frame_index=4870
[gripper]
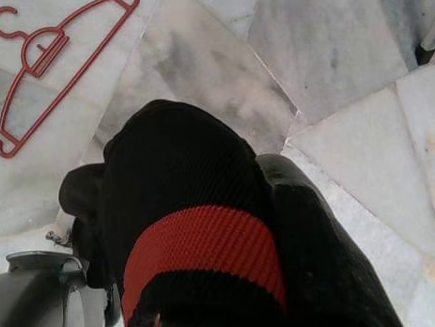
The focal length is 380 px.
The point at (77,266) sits 12.7 inches from the camera.
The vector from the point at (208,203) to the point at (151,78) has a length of 23.9 inches.
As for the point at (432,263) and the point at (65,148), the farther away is the point at (432,263).
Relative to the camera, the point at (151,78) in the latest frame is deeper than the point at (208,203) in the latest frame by 22.7 inches.
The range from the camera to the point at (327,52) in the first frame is 28.0 inches.
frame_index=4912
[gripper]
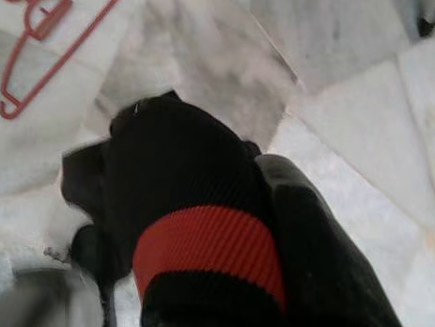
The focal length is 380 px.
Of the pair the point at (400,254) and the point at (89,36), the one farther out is the point at (400,254).
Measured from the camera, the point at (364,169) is 28.1 inches away.
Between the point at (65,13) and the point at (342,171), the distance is 22.0 inches.
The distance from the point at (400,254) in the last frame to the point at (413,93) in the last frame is 11.8 inches.
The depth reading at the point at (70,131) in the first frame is 24.3 inches.
